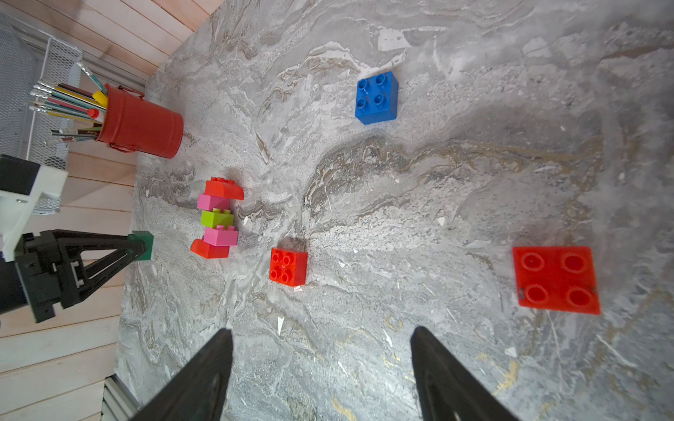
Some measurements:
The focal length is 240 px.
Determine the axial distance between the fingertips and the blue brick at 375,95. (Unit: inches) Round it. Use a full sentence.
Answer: Only counting the approach direction, the blue brick at 375,95 is forward of the fingertip plane by 6 in.
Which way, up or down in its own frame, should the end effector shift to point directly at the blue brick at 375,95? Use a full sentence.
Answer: In the tool frame, the vertical direction toward the blue brick at 375,95 is up.
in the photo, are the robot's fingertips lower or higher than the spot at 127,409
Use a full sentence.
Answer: In the photo, the robot's fingertips appear higher than the spot at 127,409.
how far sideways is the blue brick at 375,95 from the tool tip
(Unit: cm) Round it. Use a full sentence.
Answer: The left/right displacement of the blue brick at 375,95 relative to the tool tip is 4 cm to the right.
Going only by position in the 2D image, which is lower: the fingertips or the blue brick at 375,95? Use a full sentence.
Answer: In the 2D image, the fingertips appear lower than the blue brick at 375,95.
